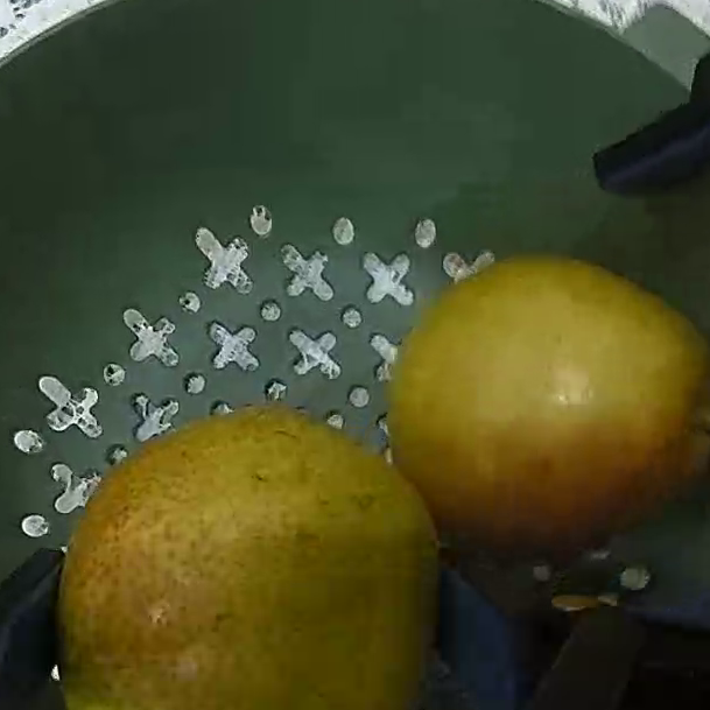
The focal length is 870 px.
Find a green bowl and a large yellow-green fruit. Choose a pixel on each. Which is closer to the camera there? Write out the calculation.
Green bowl: at (68, 272), depth ~ 20.1 cm
Large yellow-green fruit: at (250, 571), depth ~ 12.1 cm
Compare the depths: 12.1 < 20.1
Closer to the camera: large yellow-green fruit
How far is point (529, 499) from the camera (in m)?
0.152
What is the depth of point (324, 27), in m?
0.165
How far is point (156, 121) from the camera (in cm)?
18.2
